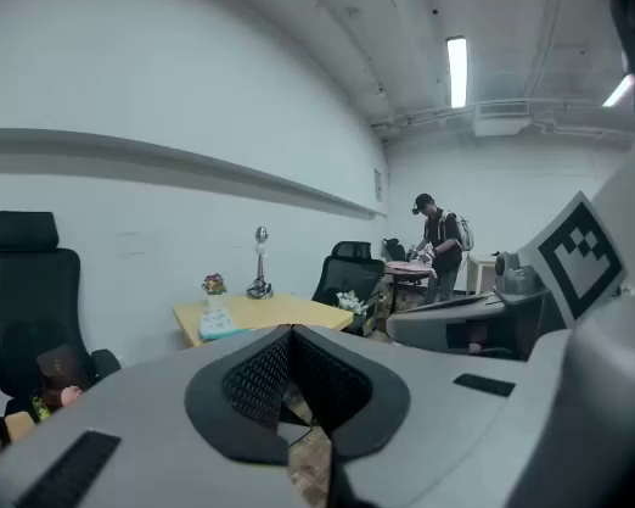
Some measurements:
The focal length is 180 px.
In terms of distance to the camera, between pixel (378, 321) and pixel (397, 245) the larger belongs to pixel (397, 245).
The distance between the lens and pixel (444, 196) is 3.16 m.
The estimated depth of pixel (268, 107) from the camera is 1.06 m.
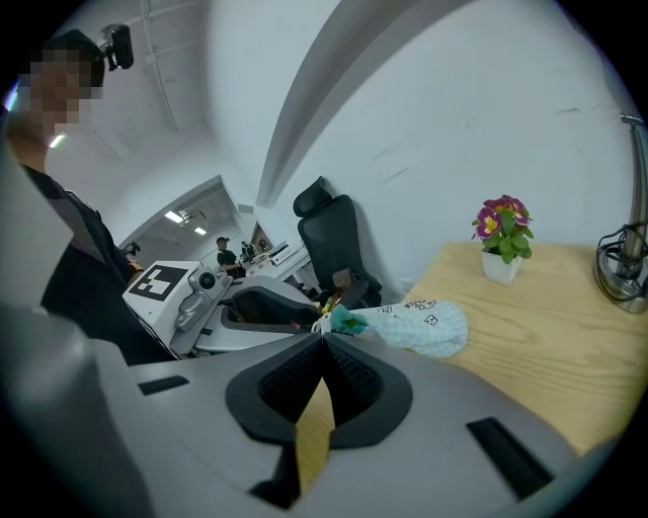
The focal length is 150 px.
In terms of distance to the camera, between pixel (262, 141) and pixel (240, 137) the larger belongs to pixel (240, 137).
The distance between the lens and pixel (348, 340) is 0.09 m.
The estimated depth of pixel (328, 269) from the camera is 1.02 m.
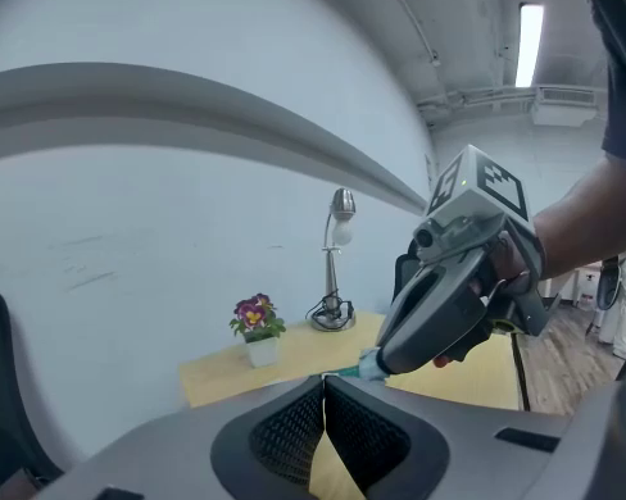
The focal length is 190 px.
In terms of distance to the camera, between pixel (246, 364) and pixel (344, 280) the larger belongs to pixel (344, 280).
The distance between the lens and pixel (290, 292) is 0.83 m.
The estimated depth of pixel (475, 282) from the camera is 0.11 m.
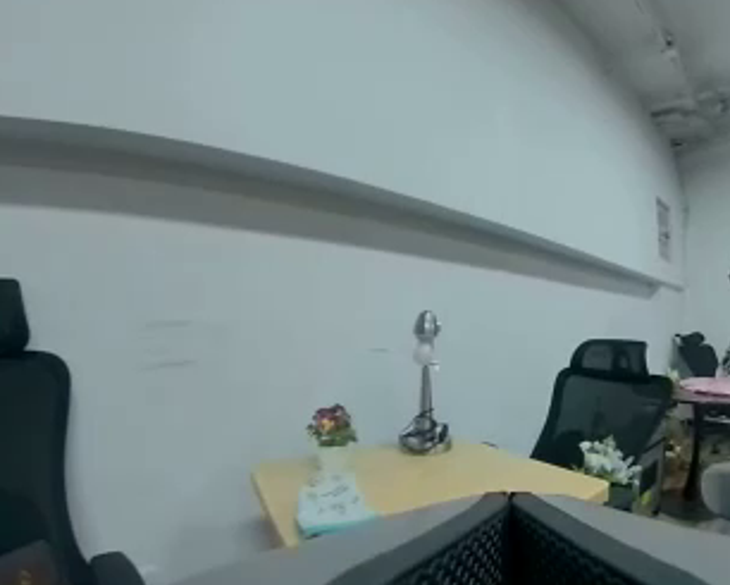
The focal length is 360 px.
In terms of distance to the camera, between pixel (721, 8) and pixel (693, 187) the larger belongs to pixel (693, 187).
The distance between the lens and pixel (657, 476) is 1.28 m.
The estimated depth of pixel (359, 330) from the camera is 1.22 m.
